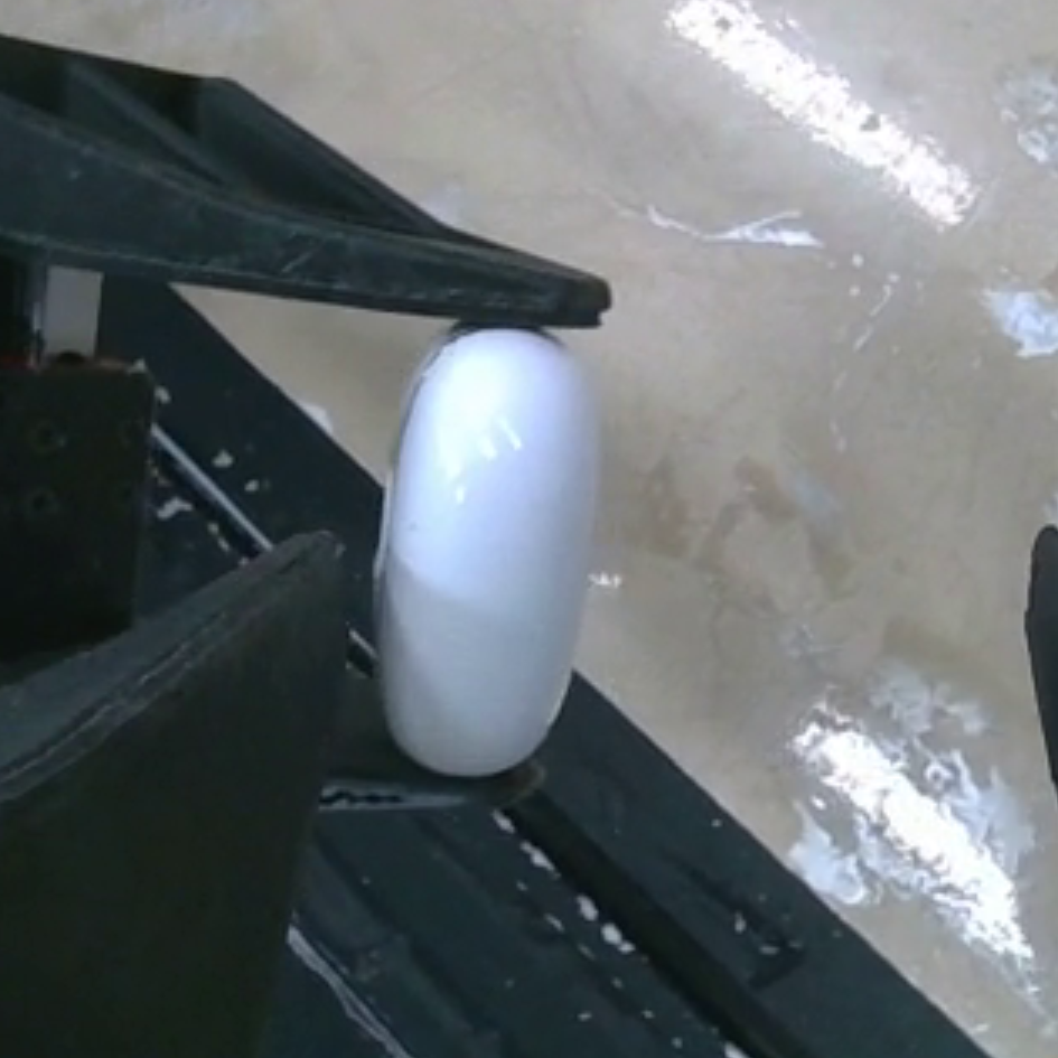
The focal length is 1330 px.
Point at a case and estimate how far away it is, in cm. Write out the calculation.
Location: (485, 552)
Opposite edges: (465, 775), (506, 327)
Size in the image = √((506 − 465)² + (775 − 327)²) = 450 px
True size ≈ 5.3 cm
Depth = focal length × true size / size in the image = 1330 × 5.3 / 450 = 15.7 cm
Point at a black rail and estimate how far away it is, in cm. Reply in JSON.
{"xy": [703, 925], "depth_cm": 32.4}
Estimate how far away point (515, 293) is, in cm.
15.3
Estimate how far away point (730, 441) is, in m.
0.336
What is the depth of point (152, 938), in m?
0.096
